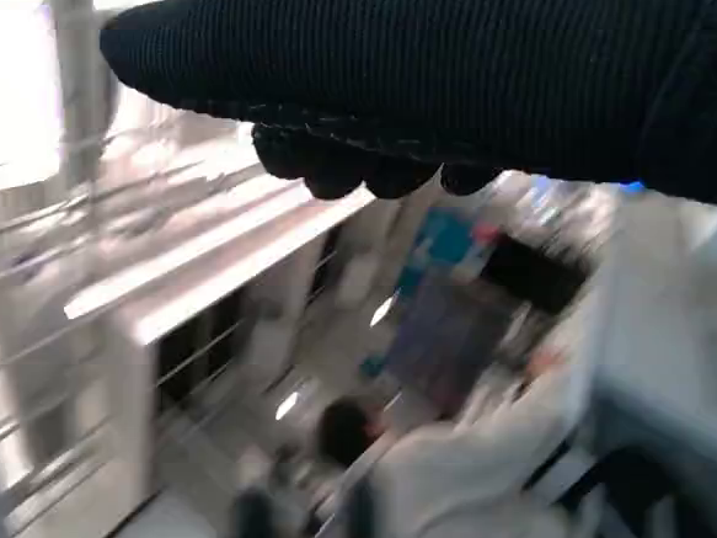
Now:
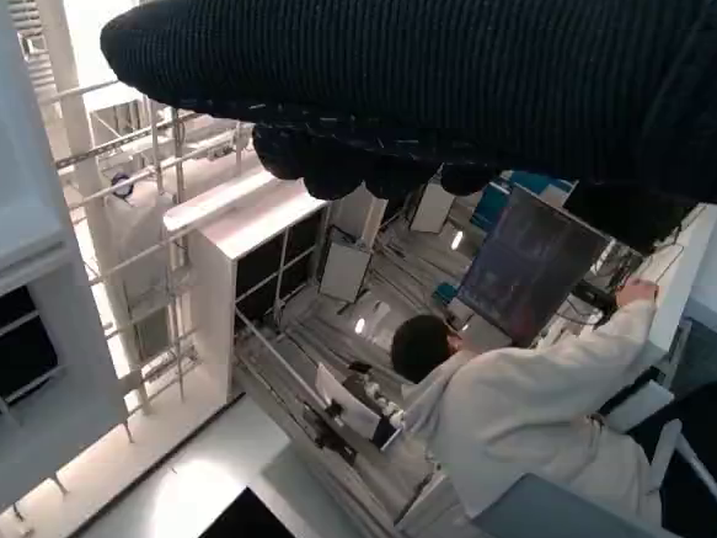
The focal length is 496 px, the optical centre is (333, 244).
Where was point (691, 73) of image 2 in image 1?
on the gripper
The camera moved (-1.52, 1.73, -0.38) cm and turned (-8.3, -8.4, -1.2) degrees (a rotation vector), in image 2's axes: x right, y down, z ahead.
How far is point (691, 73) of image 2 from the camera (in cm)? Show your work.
Match in image 1: it moves with the camera, so can't triangulate
Depth by eye ≈ 4.7 cm
